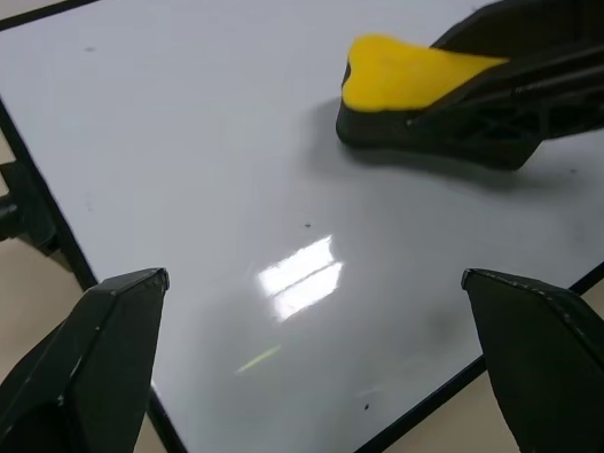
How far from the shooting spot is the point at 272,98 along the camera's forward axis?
0.554 feet

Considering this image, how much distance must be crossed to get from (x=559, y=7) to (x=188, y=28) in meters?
0.13

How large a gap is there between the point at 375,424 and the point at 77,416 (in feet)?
0.28

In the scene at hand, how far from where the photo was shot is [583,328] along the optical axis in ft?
0.23

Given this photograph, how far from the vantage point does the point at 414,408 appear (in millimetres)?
127

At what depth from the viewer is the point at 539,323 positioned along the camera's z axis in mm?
79

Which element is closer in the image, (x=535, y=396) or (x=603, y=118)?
(x=535, y=396)

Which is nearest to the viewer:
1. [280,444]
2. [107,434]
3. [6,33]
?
[107,434]

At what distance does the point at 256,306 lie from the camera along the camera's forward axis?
5.24 inches

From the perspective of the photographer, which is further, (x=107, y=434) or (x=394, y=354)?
(x=394, y=354)

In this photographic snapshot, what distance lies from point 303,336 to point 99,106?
0.10 metres

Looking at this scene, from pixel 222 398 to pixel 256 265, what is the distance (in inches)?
1.59

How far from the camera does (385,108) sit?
0.464 feet

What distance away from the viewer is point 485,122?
0.13 metres

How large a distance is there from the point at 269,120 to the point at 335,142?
0.03 metres

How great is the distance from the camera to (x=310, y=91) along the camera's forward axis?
173 mm

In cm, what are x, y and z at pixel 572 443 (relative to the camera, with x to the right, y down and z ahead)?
(4.2, 3.3, 6.9)

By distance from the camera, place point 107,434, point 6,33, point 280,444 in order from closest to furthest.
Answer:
point 107,434 → point 280,444 → point 6,33

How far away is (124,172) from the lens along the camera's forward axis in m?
0.14

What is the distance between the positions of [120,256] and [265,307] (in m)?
0.05

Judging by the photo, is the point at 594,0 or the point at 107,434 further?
the point at 594,0

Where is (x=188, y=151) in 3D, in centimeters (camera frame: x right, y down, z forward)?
(-3.8, -2.5, 15.2)

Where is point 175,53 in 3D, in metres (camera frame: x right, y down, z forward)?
(-0.048, -0.065, 0.171)
